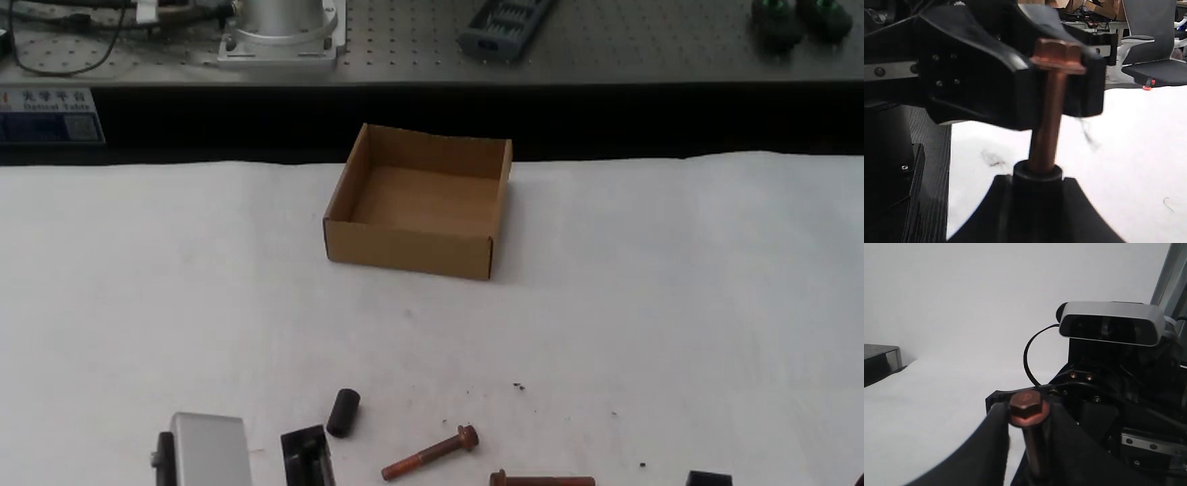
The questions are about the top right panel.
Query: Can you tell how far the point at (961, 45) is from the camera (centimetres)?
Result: 12.1 centimetres.
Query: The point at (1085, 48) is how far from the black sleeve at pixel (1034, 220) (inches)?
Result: 2.4 inches.
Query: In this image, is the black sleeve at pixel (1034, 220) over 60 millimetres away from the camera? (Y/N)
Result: Y.
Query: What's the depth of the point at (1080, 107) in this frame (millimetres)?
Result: 110 millimetres.
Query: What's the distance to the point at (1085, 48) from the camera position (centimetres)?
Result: 10.3 centimetres.
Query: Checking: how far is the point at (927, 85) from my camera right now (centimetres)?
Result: 14.5 centimetres.
